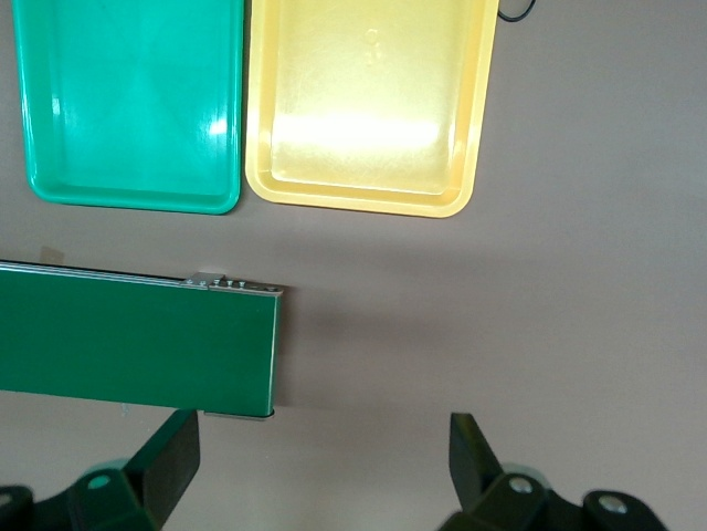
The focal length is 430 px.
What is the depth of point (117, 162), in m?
0.520
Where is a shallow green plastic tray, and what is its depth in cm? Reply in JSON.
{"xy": [130, 82], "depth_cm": 50.2}
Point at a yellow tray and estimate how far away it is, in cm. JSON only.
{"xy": [367, 89], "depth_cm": 50.1}
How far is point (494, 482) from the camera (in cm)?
10.8
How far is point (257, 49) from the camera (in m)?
0.468
